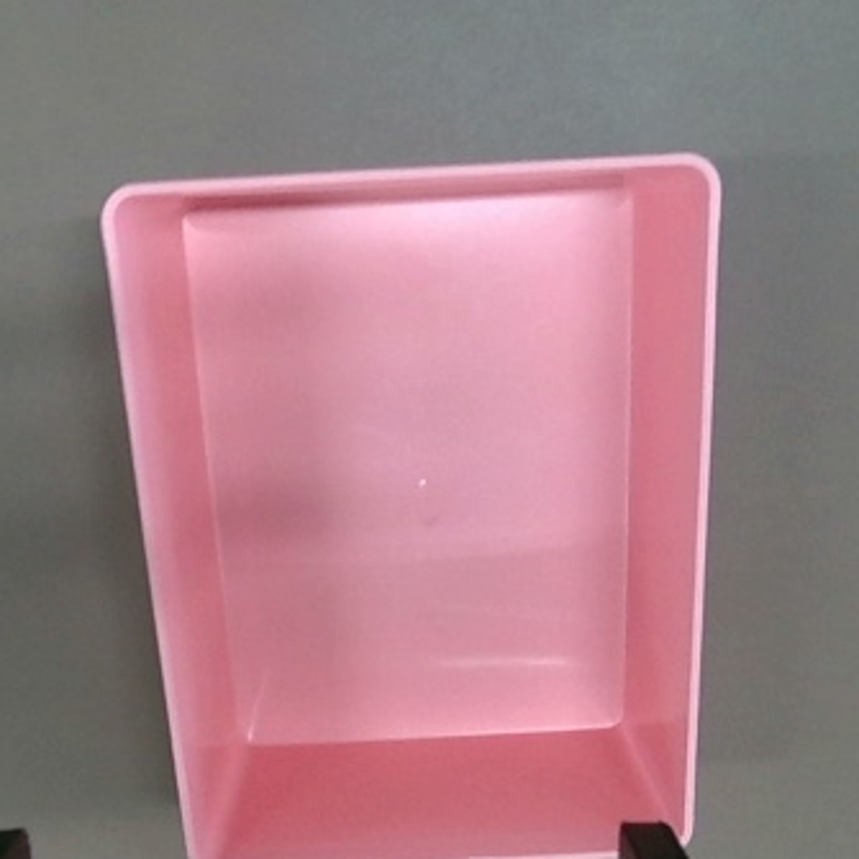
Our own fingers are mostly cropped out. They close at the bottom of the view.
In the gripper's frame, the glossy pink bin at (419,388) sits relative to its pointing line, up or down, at 67 millimeters up.
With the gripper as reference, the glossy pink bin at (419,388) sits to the right.
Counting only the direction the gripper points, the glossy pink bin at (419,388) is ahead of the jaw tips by 351 millimeters.
